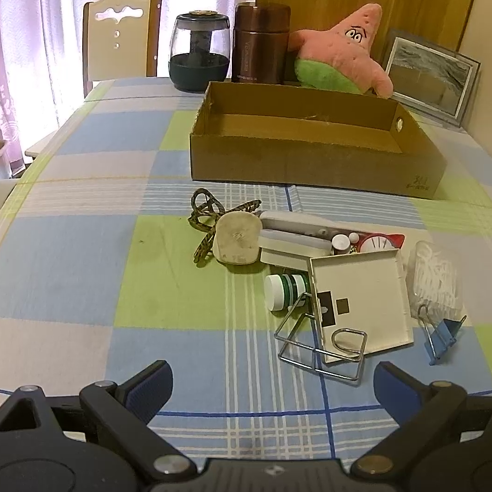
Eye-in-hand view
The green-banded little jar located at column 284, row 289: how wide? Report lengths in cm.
~3.9 cm.
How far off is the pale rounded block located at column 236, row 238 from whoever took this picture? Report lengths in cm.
~31.9 cm.
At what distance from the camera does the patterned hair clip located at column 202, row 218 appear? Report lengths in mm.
~376 mm.
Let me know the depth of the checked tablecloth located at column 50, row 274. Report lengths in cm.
~29.9 cm.
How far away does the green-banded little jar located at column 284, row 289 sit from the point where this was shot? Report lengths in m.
~0.291 m.
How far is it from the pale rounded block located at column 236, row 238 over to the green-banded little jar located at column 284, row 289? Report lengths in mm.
~69 mm.
